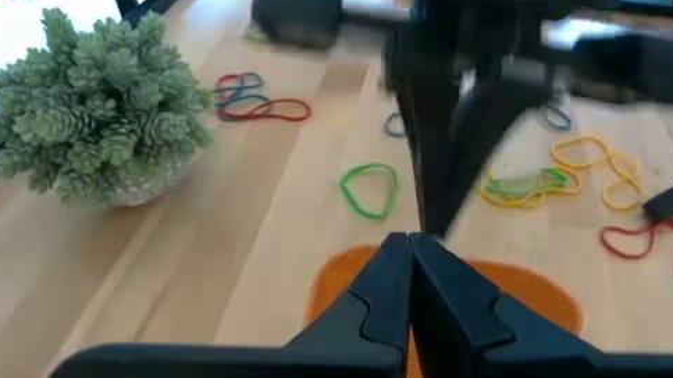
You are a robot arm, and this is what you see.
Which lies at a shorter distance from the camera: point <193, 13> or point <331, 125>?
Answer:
point <331, 125>
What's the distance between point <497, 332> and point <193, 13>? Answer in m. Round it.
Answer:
roughly 0.64m
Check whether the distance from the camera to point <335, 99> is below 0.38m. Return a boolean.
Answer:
false
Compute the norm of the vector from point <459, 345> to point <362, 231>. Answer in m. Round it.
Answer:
roughly 0.30m
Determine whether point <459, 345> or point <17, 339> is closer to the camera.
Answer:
point <459, 345>
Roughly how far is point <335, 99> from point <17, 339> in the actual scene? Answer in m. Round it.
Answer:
roughly 0.34m
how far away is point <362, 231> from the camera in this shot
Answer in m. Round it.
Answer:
roughly 0.37m
